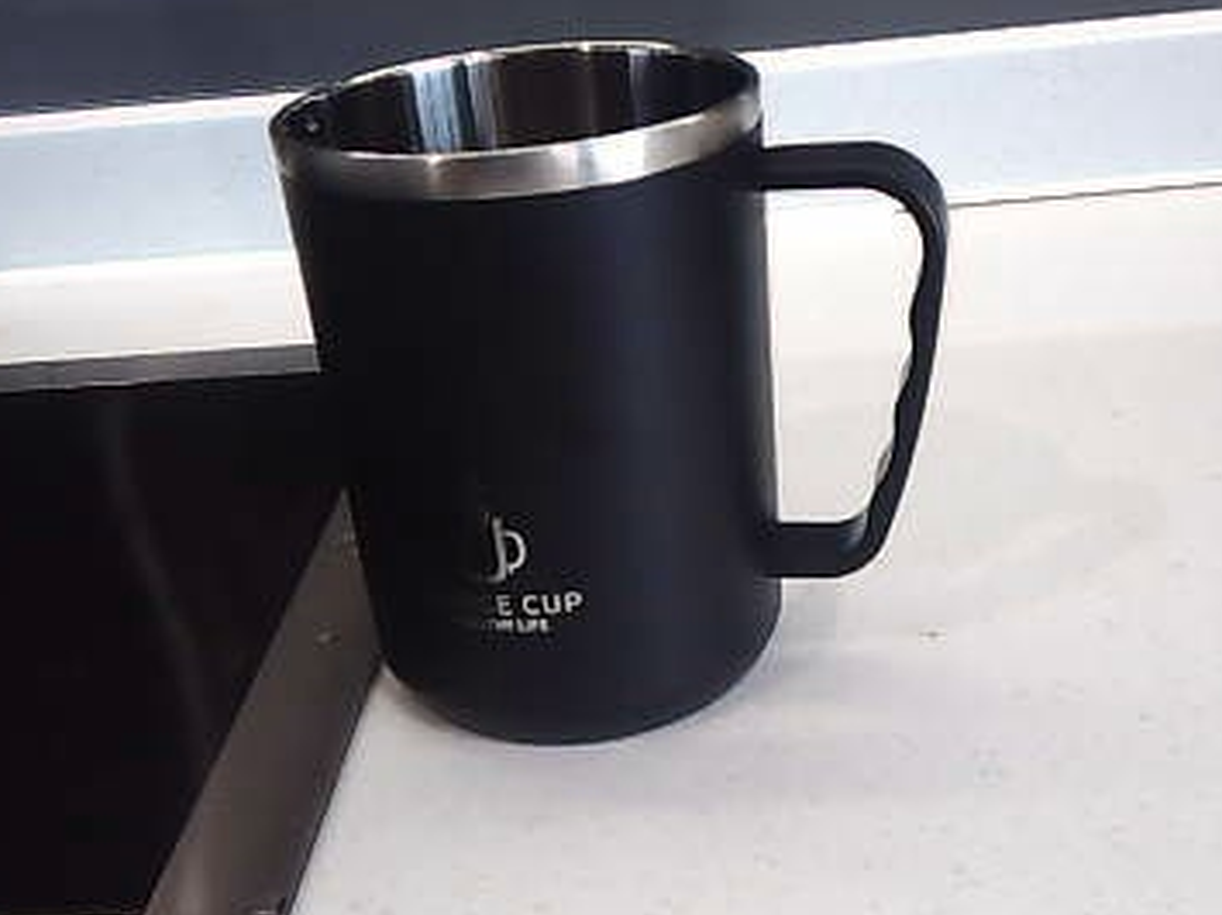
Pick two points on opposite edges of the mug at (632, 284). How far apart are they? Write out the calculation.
True size ≈ 12.9 cm
Opposite edges: (580, 41), (720, 694)
Apparent size = √((720 - 580)² + (694 - 41)²) = 668 px
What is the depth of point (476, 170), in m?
0.236
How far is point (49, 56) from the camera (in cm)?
57.1
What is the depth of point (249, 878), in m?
0.267
